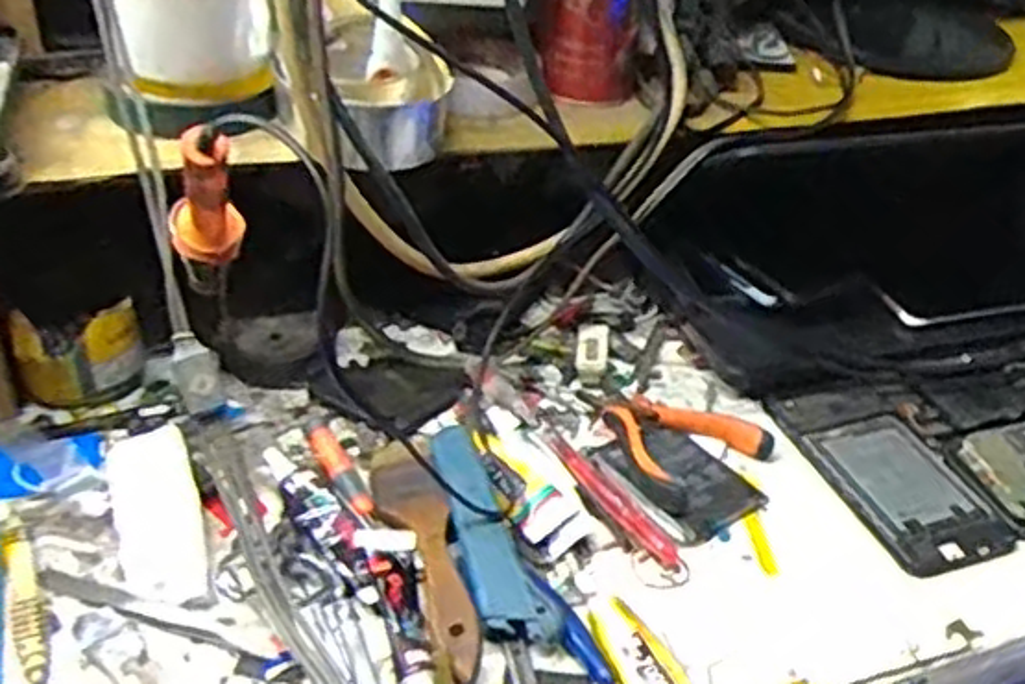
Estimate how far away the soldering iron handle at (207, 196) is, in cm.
49.9
